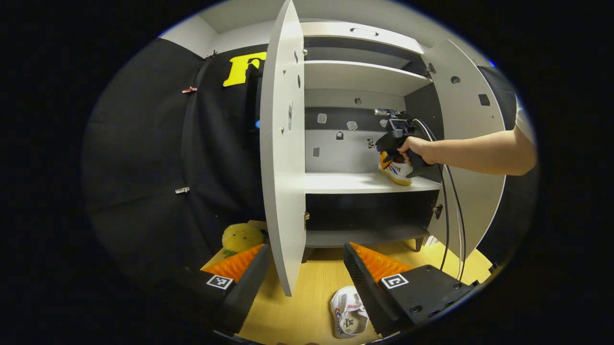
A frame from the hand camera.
The photo places the spot at pixel 191,238 at a depth of 705 millimetres.
The depth at the spot at pixel 306,188 is 418 millimetres.
The distance from the camera to the spot at pixel 226,152 exceeds that to the spot at pixel 285,89 by 630 millimetres.
As far as I can tell, the spot at pixel 326,120 is 641 millimetres from the camera.
